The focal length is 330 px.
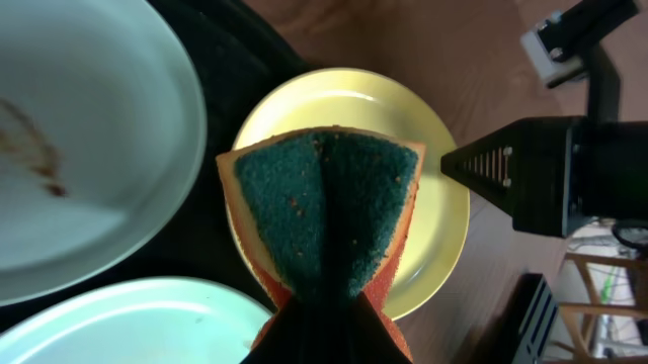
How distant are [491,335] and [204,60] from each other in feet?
1.347

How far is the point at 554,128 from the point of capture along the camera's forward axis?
176 mm

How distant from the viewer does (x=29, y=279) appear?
0.156m

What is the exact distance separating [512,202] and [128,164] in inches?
9.10

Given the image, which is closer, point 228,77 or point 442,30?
point 228,77

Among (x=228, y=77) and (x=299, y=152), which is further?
(x=228, y=77)

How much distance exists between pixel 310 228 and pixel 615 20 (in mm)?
199

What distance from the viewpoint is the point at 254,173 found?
87 millimetres

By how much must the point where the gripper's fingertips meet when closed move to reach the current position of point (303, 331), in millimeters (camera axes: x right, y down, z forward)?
(-4, -3, -28)

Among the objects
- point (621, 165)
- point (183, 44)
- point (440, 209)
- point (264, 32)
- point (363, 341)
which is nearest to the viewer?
point (363, 341)

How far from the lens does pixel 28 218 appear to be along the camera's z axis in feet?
0.533

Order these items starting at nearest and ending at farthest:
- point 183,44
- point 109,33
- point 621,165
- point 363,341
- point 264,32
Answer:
point 363,341
point 621,165
point 109,33
point 183,44
point 264,32

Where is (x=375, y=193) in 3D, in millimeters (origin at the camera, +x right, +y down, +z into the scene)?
(13, 3, 85)

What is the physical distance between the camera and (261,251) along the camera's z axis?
0.083 m

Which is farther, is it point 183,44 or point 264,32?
point 264,32

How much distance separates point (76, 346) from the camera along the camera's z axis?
0.161 meters

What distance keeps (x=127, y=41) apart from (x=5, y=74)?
62mm

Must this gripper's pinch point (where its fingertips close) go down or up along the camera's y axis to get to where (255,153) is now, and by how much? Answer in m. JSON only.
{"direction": "up", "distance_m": 0.042}

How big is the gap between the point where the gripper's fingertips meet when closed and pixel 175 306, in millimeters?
133

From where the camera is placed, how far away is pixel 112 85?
0.197 metres

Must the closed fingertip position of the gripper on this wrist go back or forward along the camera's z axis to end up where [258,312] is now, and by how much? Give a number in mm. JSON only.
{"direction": "forward", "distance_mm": 112}

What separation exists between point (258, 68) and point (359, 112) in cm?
8.8

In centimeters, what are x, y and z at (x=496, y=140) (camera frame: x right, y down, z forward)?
(11.3, -2.8, 21.7)

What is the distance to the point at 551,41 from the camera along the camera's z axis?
0.187 metres

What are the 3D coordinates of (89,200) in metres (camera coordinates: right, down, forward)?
(-0.131, 0.010, 0.180)

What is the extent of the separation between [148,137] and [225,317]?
0.122 m

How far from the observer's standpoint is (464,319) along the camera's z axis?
1.163ft
